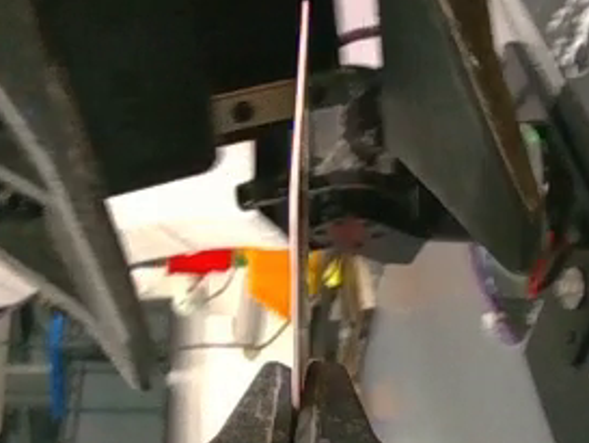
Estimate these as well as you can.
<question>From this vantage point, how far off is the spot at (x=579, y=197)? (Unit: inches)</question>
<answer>It's about 17.0in away.</answer>
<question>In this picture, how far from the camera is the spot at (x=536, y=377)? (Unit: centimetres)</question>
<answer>It's roughly 47.9cm from the lens.</answer>
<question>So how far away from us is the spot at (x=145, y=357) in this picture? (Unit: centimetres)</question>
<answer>15.7cm.</answer>
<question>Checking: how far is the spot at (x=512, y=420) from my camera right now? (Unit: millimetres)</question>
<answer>It's 509mm away.</answer>
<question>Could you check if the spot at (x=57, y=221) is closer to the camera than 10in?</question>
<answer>yep</answer>
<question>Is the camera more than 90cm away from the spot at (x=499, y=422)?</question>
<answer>nope</answer>
